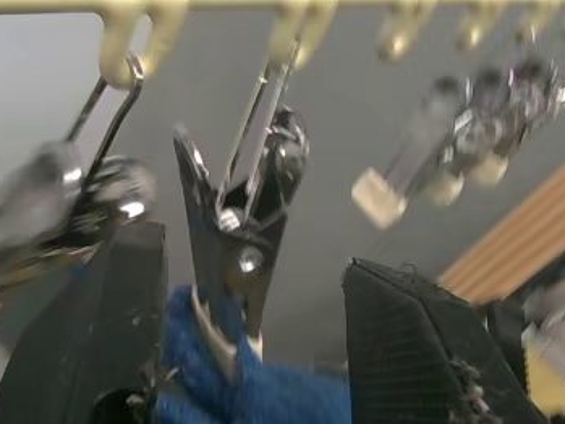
Kindly provide the distance between the spot at pixel (96, 350) and the spot at pixel (458, 407).
A. 4.1 centimetres
B. 1.9 centimetres
C. 0.9 centimetres
A
How far is the spot at pixel (382, 285) from where the picture was taken?
A. 9.8 centimetres
B. 18.8 centimetres
A
How far is the spot at pixel (447, 350) from me, looking through this camera?
A. 1.7 centimetres
B. 3.7 centimetres
C. 7.9 centimetres
D. 0.8 centimetres
C
Quick one: depth of the spot at pixel (458, 407)?
A. 7.2 centimetres
B. 11.1 centimetres
A
Next, the distance between the spot at pixel (382, 285) and the spot at pixel (63, 353).
A. 7.3 centimetres
B. 2.3 centimetres
C. 3.3 centimetres
D. 4.9 centimetres
D
What distance separates the spot at pixel (143, 235) from the spot at pixel (447, 350)?
A. 4.3 centimetres
B. 8.0 centimetres
C. 2.3 centimetres
D. 14.9 centimetres
A
What's the depth of the spot at pixel (96, 350) in this frame?
A. 6.8 centimetres
B. 1.7 centimetres
C. 13.5 centimetres
D. 3.4 centimetres
A
Estimate the distance from the camera to the spot at pixel (429, 381).
A. 11.2 centimetres
B. 16.2 centimetres
C. 7.8 centimetres
C
